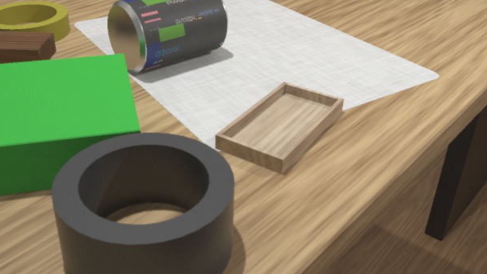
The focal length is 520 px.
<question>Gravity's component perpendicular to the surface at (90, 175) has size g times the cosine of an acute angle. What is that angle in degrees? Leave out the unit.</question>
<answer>90</answer>
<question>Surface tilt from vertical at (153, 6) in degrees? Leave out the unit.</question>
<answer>61</answer>
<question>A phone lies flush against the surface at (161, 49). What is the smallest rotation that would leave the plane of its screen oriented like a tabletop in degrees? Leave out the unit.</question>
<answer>81</answer>
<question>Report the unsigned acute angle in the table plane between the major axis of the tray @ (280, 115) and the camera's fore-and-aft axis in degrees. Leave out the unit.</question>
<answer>30</answer>
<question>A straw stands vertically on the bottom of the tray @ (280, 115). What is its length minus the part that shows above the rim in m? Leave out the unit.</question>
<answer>0.009</answer>
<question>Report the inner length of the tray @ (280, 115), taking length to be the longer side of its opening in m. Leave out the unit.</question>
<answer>0.109</answer>
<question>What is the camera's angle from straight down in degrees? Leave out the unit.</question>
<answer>58</answer>
